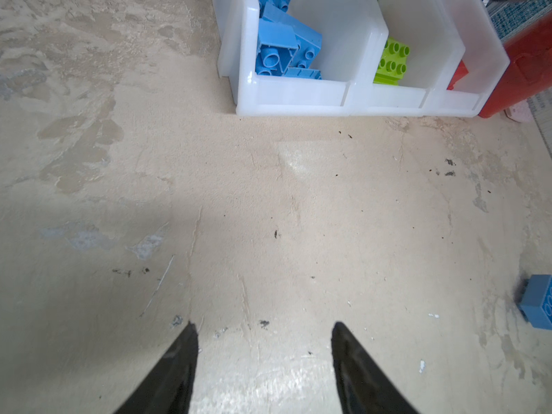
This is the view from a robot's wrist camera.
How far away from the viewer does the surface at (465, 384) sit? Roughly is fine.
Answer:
roughly 250 mm
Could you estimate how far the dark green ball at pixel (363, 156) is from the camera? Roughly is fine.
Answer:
no dark green ball in view
